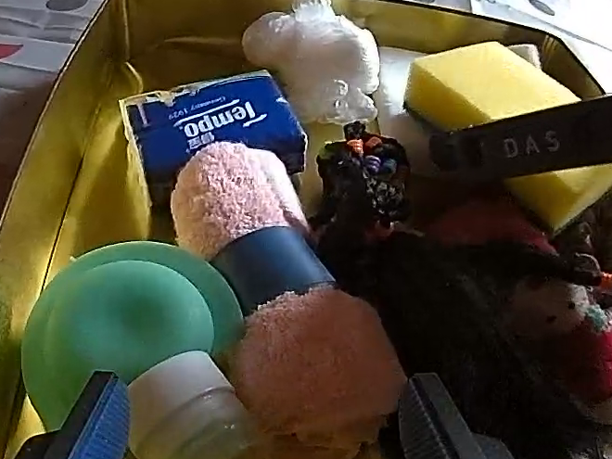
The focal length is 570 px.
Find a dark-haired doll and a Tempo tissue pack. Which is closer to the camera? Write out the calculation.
Dark-haired doll: pixel (517, 316), depth ≈ 18.9 cm
Tempo tissue pack: pixel (216, 130), depth ≈ 23.8 cm
Comparison: 18.9 < 23.8
Answer: dark-haired doll
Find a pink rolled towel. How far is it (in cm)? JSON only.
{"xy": [267, 250], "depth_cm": 18.9}
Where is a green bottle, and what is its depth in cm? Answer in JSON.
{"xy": [128, 316], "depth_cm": 16.4}
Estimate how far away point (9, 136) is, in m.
0.269
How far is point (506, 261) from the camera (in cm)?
19.6
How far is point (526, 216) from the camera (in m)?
0.211
